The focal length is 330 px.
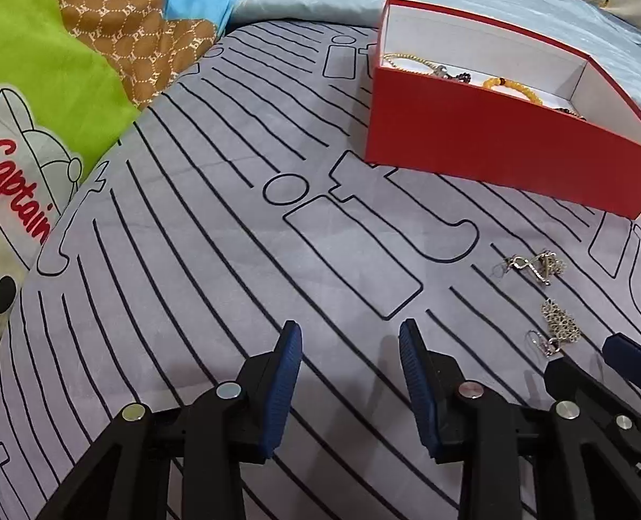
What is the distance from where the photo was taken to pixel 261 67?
266 millimetres

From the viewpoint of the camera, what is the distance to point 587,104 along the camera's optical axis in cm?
22.9

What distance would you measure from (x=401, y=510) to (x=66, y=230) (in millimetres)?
242

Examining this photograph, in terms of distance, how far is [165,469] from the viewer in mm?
68

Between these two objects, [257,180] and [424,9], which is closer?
[257,180]

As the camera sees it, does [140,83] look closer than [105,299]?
No

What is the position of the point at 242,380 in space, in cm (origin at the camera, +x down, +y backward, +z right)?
(3.5, -9.0, -2.3)

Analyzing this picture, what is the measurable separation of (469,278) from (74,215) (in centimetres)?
24.6

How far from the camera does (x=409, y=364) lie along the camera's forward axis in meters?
0.103

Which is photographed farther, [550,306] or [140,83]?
[140,83]

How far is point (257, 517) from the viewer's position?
0.331ft

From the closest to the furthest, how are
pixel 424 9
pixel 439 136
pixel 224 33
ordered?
pixel 439 136, pixel 424 9, pixel 224 33

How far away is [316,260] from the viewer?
16.0cm

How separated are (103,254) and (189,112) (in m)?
0.132

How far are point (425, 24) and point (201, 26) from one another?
0.260m

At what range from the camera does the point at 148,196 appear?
183mm

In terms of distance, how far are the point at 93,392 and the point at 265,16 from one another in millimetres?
427

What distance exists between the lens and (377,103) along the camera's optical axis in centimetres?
15.8

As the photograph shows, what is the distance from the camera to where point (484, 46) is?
0.248 m

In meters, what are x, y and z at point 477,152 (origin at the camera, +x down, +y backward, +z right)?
(-0.062, -0.169, 0.091)

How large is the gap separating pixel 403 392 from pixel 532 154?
15.1 cm

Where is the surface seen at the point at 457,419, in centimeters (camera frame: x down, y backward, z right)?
(4.0, -7.0, 3.3)

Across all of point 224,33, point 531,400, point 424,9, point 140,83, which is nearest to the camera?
point 531,400
